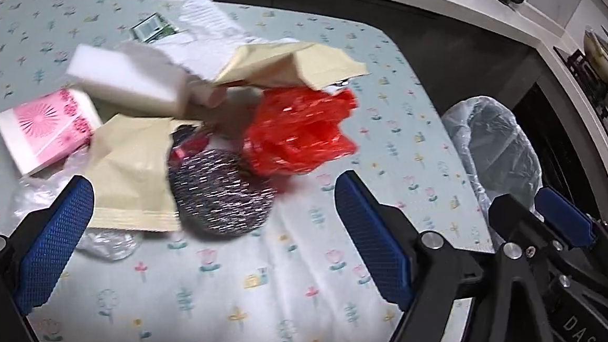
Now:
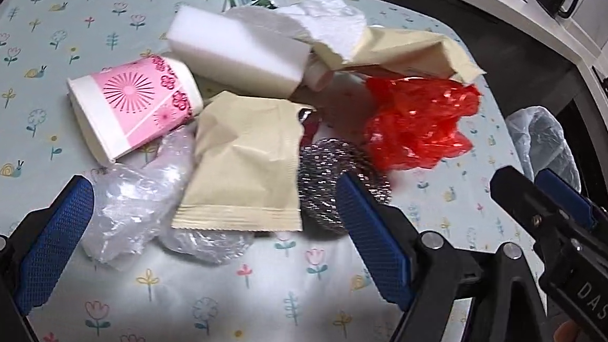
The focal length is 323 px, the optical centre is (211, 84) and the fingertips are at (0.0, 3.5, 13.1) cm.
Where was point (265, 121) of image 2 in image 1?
[139, 138]
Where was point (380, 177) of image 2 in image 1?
[262, 183]
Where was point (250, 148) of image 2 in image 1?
[123, 160]
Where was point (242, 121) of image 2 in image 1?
[119, 139]
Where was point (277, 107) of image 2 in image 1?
[152, 125]
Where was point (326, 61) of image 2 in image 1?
[203, 80]
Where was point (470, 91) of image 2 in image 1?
[328, 96]
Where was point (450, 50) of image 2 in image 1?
[303, 59]
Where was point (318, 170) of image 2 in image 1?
[194, 178]
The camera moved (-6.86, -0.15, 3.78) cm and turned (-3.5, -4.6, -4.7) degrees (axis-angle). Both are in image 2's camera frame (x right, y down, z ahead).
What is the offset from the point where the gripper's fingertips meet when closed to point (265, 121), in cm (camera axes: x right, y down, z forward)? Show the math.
Match in image 1: (139, 138)
Lens distortion: small
With the camera's turn undone = (139, 138) rotated by (3.5, 4.6, 4.7) degrees = (163, 112)
Disparity in x = 163 - 265 = -102 px
Pixels from centre = 163 - 211 = -48 px
Depth = (focal length · move right - pixels from centre · move ahead) / disparity = (323 · (-6.86) - (-48) · 3.78) / (-102) = (-2215.78 - (-181.44)) / (-102) = -2034.34 / (-102) = 19.9 cm
Right of the camera = (x - centre x) · depth / focal length = (265 - 211) · 19.9 / 323 = 3.3 cm
Down from the camera = (y - centre y) · depth / focal length = (121 - 84) · 19.9 / 323 = 2.3 cm
Offset = (right, down, depth) - fingertips = (3.3, 2.3, 19.9) - (0.0, 3.5, 13.1) = (3.3, -1.2, 6.8) cm
Would the fingertips close on that exact spot? no
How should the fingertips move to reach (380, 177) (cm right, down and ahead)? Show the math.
Match in image 1: (262, 183)
Lens distortion: too large to triangulate
Depth by eye ≈ 19.8 cm
Right of the camera ≈ 11.9 cm
Down from the camera ≈ 6.6 cm
Offset = (right, down, depth) - fingertips = (11.9, 6.6, 19.8) - (0.0, 3.5, 13.1) = (11.9, 3.1, 6.7) cm
Would the fingertips close on that exact spot? no
